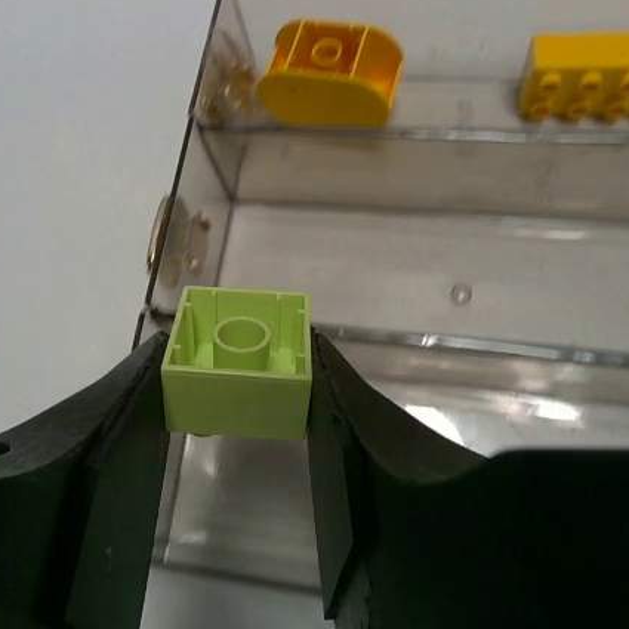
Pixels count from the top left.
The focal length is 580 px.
From the viewpoint of someone facing the lens, which side is the lime green lego at (237, 361) on when compared to the orange-yellow face brick at (601, 74), right or left?
a: left b: right

b: right

With the camera held level facing north, which way from centre lies the orange-yellow face brick at (601, 74), east or west?
a: west b: east

b: east

Taking image rows numbered from the bottom, is the row of the orange-yellow face brick at (601, 74) minus the row of the lime green lego at (237, 361) positive or negative?
a: negative b: positive

b: positive

